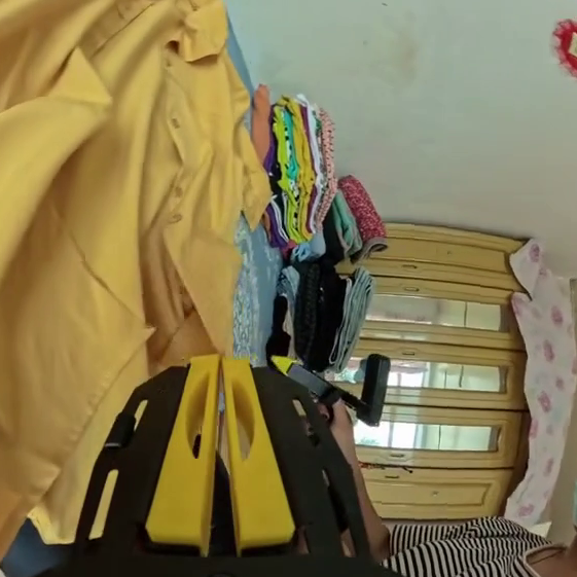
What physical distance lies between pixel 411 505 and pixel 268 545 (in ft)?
6.823

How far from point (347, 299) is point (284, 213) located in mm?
449

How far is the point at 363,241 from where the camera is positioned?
4.420ft

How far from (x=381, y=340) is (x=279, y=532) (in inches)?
70.18

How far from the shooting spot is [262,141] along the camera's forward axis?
33.57 inches

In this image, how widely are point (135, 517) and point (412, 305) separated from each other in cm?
189.1

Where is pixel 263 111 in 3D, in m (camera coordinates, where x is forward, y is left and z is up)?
(0.876, 0.049, 0.574)

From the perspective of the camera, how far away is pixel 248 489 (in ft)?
0.198

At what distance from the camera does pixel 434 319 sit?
173.2 centimetres

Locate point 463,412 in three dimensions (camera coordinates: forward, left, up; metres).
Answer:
(1.584, -1.147, -0.684)

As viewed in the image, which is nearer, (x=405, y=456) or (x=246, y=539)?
(x=246, y=539)

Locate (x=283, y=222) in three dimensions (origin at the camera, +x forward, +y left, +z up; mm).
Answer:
(966, 12, 216)

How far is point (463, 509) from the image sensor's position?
56.31 inches

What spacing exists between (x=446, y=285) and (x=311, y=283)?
3.371ft

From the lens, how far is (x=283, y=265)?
1338 mm

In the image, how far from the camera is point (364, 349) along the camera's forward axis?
173.1cm

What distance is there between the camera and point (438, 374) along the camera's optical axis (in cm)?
165.9

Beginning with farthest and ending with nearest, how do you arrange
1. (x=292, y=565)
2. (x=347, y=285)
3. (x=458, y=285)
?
(x=458, y=285) > (x=347, y=285) > (x=292, y=565)

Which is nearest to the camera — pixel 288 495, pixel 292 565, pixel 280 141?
pixel 292 565

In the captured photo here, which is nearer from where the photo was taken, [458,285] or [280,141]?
[280,141]

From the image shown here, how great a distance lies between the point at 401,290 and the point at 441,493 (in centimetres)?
131.9

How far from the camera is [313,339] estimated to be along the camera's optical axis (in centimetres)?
115.7
